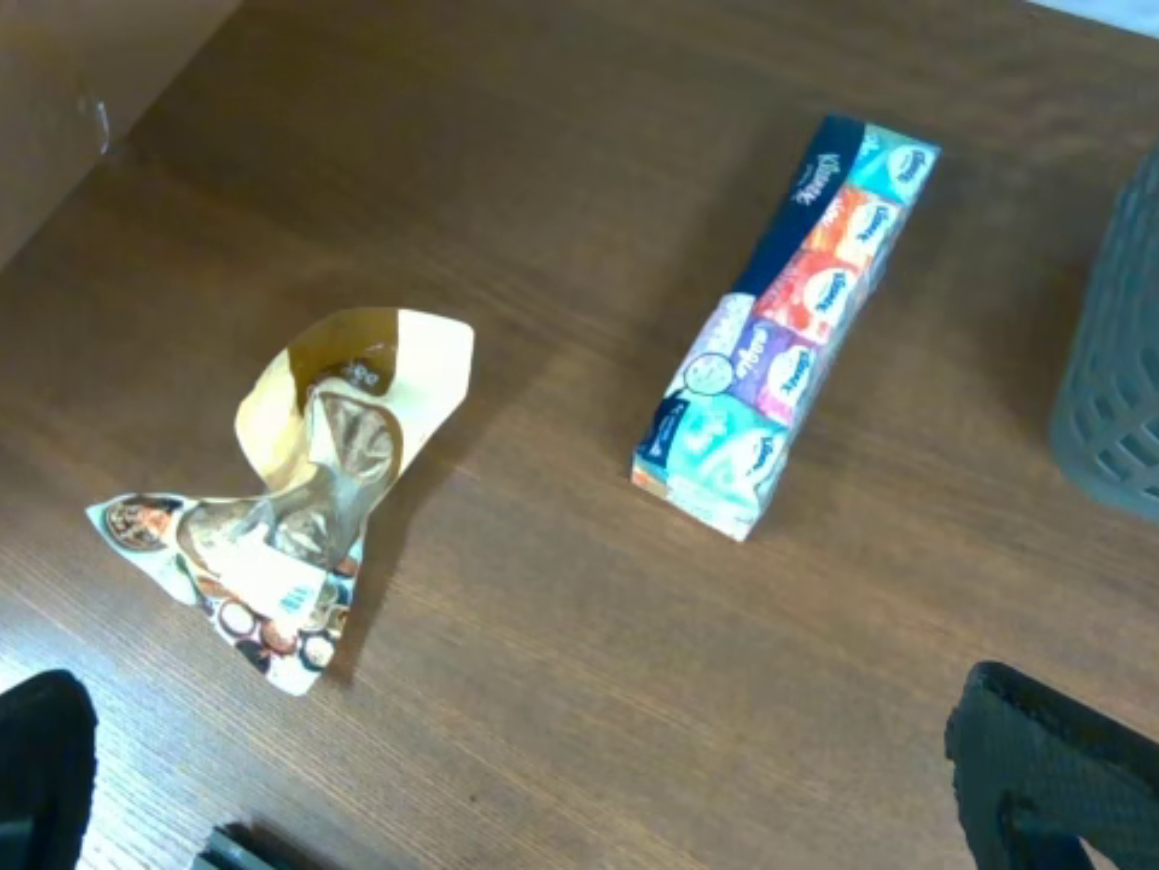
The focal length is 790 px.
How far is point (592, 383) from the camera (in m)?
0.48
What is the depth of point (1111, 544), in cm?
43.1
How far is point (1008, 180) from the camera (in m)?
0.53
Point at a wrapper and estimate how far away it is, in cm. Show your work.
Location: (254, 557)
Endpoints: (193, 604), (437, 316)
Apparent size = √((437 − 193)² + (604 − 316)²) = 377 px
Actual size ≈ 19.9 cm
Distance = focal length × actual size ÷ apparent size = 790 × 19.9 ÷ 377 = 41.7 cm
